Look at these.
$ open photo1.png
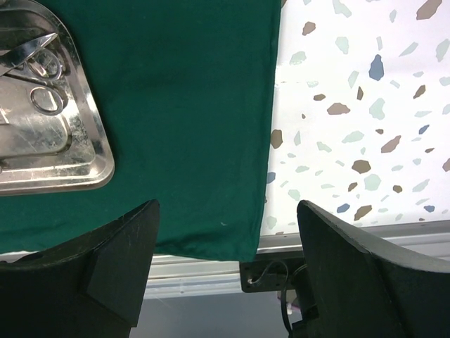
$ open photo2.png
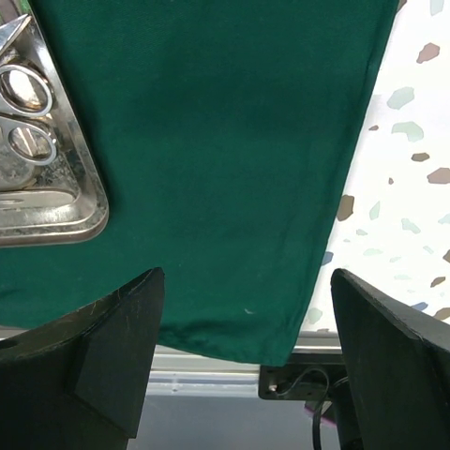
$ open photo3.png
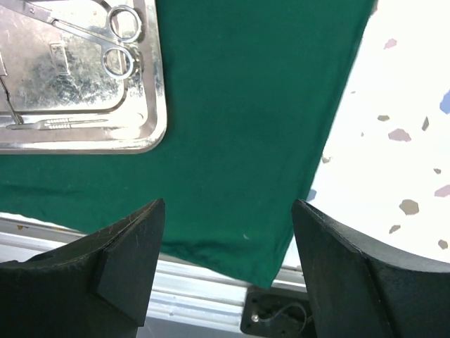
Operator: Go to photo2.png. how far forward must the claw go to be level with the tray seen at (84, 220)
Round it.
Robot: 7 centimetres
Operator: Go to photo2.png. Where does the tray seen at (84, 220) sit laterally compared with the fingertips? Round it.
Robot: 11 centimetres to the left
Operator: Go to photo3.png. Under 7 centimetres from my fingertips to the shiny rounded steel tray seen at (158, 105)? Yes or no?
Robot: no
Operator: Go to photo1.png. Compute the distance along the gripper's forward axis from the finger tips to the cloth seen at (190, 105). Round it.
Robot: 12 centimetres
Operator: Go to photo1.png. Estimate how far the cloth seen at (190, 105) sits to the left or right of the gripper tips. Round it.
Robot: 3 centimetres to the left
